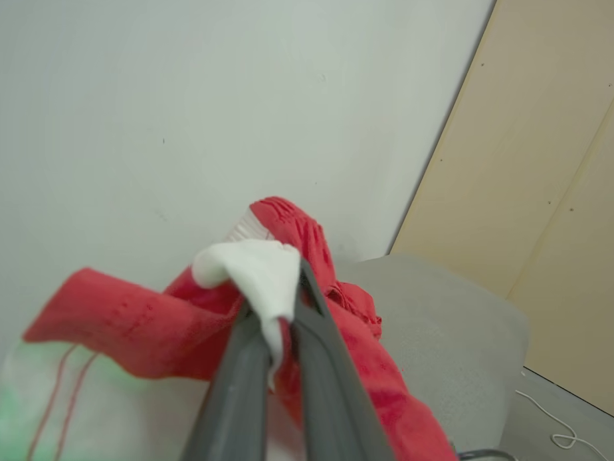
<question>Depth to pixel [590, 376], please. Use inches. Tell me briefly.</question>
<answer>Pixel [590, 376] is at a depth of 53.1 in.</answer>
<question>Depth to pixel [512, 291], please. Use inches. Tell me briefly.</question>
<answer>Pixel [512, 291] is at a depth of 57.6 in.</answer>
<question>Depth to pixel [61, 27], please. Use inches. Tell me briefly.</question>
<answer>Pixel [61, 27] is at a depth of 18.0 in.</answer>
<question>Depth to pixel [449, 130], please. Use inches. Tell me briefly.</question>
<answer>Pixel [449, 130] is at a depth of 61.3 in.</answer>
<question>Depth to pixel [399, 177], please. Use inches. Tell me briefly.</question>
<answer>Pixel [399, 177] is at a depth of 62.1 in.</answer>
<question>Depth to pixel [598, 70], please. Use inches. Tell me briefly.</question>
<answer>Pixel [598, 70] is at a depth of 47.3 in.</answer>
